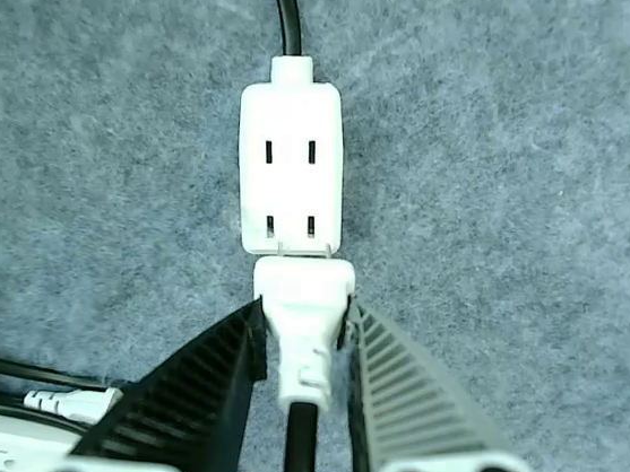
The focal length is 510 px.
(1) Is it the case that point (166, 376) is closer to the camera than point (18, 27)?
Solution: Yes.
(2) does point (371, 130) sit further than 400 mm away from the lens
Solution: No.
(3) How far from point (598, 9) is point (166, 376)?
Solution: 152 mm.
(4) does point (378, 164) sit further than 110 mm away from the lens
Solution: Yes.
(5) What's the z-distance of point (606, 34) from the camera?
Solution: 152 mm.
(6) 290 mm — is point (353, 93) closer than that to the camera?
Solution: Yes.
